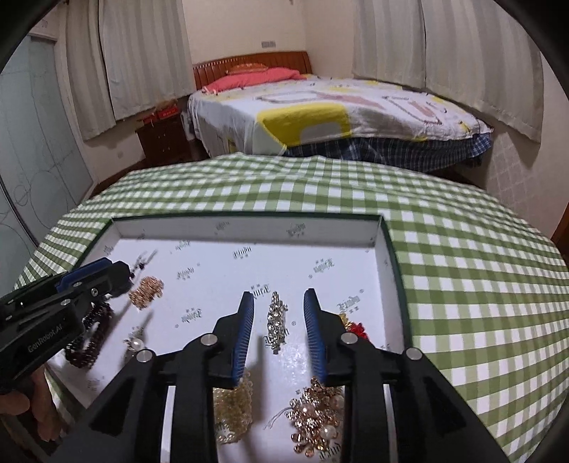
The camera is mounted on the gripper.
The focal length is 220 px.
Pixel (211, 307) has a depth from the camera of 7 inches.
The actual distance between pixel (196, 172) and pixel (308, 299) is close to 13 inches.
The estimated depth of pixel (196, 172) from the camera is 14 inches.
